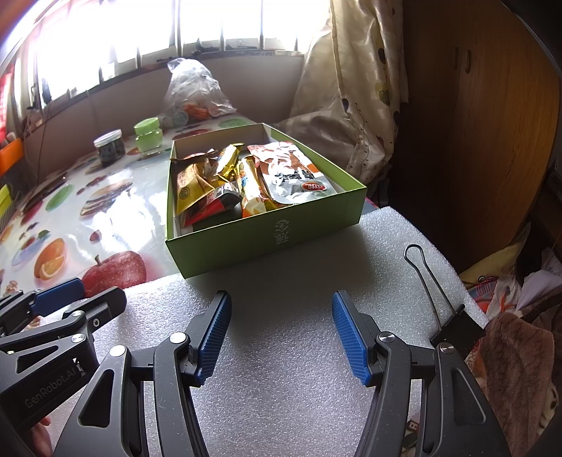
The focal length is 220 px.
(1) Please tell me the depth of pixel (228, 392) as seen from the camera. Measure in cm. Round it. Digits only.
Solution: 9
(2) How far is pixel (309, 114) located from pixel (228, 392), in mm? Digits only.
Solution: 703
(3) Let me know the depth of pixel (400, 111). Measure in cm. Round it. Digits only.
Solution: 62
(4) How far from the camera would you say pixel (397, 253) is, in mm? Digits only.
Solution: 152
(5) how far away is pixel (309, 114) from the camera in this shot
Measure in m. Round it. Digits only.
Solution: 0.60
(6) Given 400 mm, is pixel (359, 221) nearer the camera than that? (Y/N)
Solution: Y
